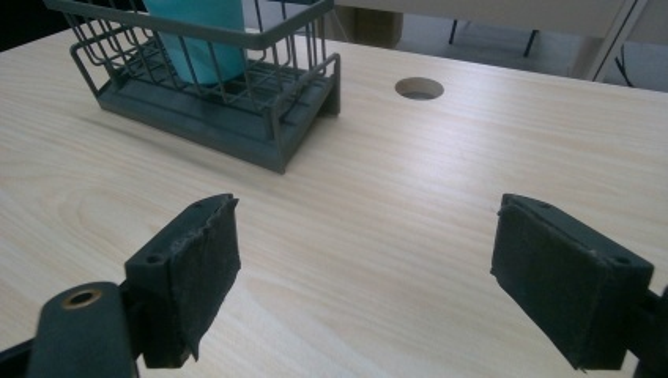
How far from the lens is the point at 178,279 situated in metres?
0.066

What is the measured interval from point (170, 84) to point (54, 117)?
12.7cm

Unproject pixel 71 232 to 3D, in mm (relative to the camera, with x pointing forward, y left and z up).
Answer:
(232, 179, -30)

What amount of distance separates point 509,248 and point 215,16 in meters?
0.245

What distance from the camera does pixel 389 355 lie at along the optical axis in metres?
0.167

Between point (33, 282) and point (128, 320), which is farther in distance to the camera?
point (33, 282)

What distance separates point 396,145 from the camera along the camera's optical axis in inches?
11.32

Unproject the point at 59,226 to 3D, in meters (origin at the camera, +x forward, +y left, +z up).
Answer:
(0.236, 0.191, -0.026)

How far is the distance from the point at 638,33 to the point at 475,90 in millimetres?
1340

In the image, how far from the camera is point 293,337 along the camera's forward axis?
0.176 meters

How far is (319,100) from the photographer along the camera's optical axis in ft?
0.929

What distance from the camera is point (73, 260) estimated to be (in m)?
0.215

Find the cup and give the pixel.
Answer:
(196,13)

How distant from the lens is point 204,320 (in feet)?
0.253

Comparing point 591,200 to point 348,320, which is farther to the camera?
point 591,200

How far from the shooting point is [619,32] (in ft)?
3.992

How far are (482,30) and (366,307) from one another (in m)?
2.452

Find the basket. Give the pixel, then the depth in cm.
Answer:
(205, 87), 29.6 cm

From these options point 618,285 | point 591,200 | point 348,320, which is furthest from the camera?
point 591,200
